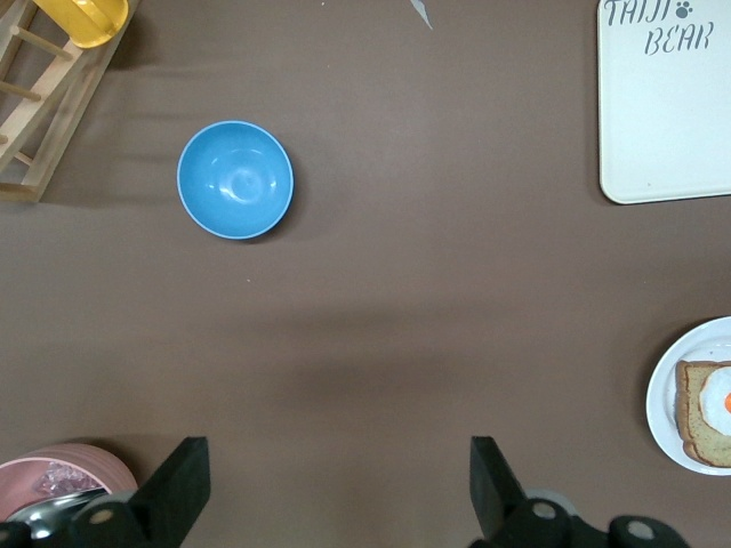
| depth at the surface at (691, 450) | 568 mm |
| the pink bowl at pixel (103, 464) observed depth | 555 mm |
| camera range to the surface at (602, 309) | 587 mm |
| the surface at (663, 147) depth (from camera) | 555 mm |
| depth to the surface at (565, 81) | 545 mm |
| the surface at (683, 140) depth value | 554 mm |
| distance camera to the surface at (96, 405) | 605 mm |
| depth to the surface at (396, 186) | 563 mm |
